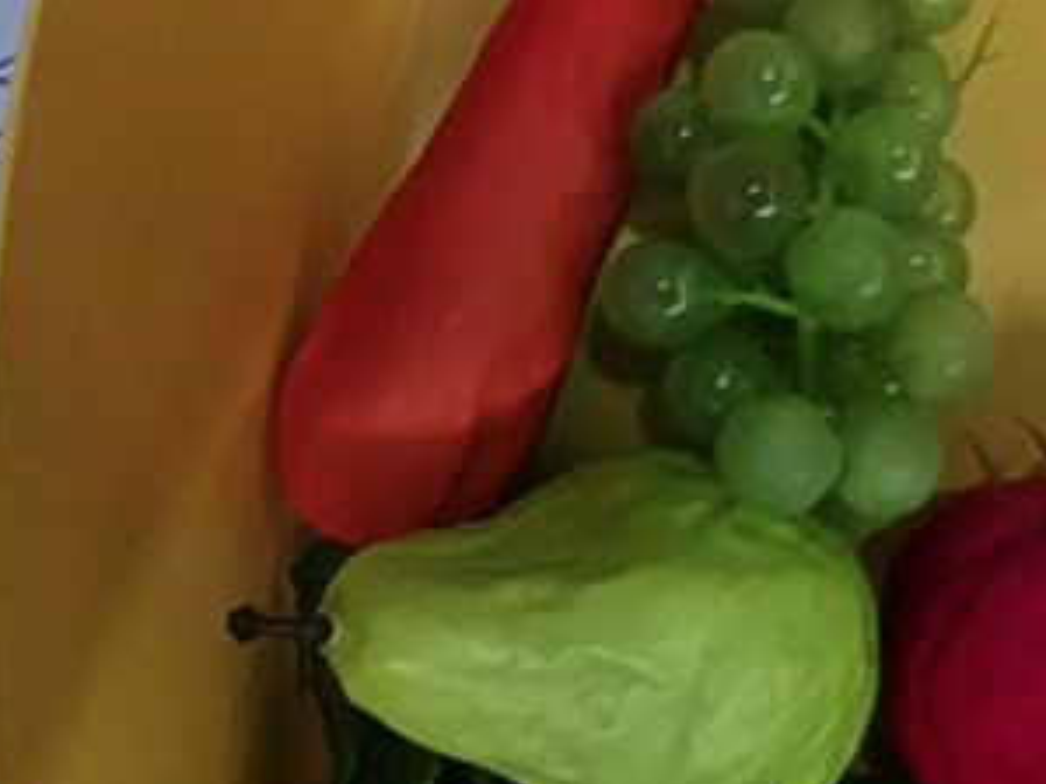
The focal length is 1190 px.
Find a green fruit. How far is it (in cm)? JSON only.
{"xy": [648, 649], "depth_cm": 16.5}
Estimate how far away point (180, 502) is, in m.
0.161
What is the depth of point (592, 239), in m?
0.196
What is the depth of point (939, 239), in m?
0.188
